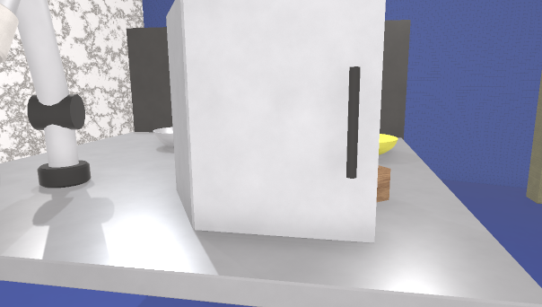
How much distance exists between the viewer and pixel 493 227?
6.770ft

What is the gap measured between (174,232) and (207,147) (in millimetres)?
119

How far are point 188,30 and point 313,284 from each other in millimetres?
304

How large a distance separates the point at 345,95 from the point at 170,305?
1274mm

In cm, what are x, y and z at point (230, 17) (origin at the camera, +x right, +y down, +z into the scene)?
(-4.5, -15.1, 40.6)

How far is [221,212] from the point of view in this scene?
1.491 ft

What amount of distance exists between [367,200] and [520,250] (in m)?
1.821

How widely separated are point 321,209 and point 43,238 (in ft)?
1.113

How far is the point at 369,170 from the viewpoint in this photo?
40.6 centimetres

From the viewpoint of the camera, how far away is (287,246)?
1.387 ft

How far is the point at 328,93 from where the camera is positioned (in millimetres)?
399

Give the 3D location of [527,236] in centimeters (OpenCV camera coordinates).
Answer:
(138.5, 44.8, 193.7)

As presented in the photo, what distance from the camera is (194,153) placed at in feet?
1.466

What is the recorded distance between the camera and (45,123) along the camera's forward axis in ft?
2.165

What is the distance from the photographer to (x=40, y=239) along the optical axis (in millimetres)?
455

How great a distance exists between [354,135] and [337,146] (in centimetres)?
4.3

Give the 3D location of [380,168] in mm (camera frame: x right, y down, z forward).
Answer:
(173, 23, 574)

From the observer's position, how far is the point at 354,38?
383mm
